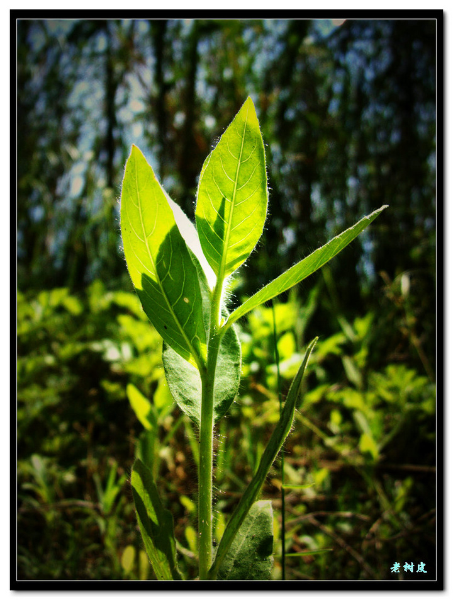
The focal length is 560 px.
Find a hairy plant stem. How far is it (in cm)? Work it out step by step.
Pixel: (208, 437)
Edge pixels: (201, 578), (218, 281)
Size in the image = √((218 − 201)² + (578 − 281)²) = 297 px
Real size ≈ 14.0 cm
Depth = focal length × real size / size in the image = 560 × 14.0 / 297 = 26.4 cm
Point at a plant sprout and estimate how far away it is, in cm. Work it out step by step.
Pixel: (207, 332)
Edge pixels: (211, 577), (245, 101)
Size in the image = √((245 − 211)² + (577 − 101)²) = 477 px
Real size ≈ 21.8 cm
Depth = focal length × real size / size in the image = 560 × 21.8 / 477 = 25.6 cm
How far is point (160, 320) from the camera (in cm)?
25.7
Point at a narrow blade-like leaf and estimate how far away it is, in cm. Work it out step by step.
Pixel: (263, 465)
Edge pixels: (212, 579), (316, 339)
Size in the image = √((316 − 212)² + (579 − 339)²) = 262 px
Real size ≈ 11.7 cm
Depth = focal length × real size / size in the image = 560 × 11.7 / 262 = 25.0 cm
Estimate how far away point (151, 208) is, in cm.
24.0
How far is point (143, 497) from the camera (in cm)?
27.0
